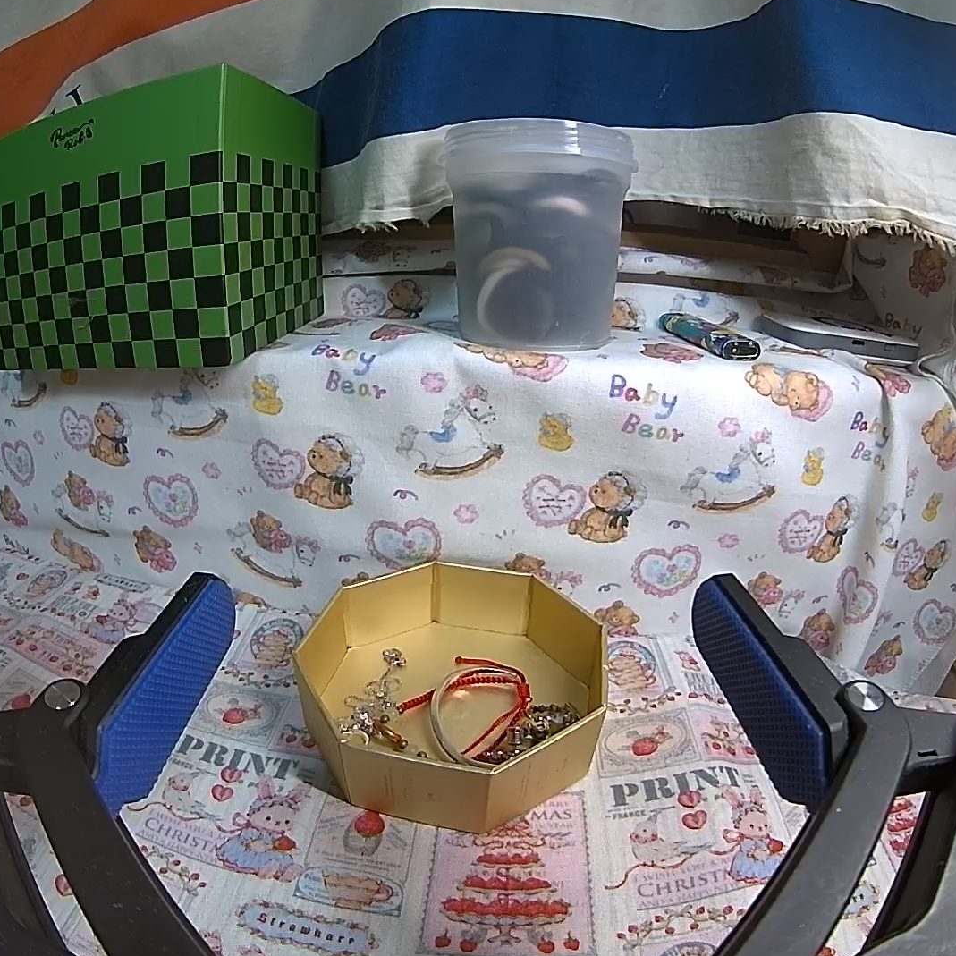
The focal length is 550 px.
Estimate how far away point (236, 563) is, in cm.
27.6
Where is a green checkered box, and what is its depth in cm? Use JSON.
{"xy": [149, 224], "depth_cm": 19.7}
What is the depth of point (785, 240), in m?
0.34
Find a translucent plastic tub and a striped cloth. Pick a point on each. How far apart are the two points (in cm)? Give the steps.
Translucent plastic tub: pixel (537, 188), depth ≈ 22.2 cm
Striped cloth: pixel (815, 14), depth ≈ 16.0 cm
Difference across the image ≈ 15.3 cm
Depth difference = 22.2 − 16.0 = 6.2 cm
Total distance = √(difference across the image² + depth difference²) = √(15.3² + 6.2²) = 16.5 cm
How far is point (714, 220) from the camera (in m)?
0.33
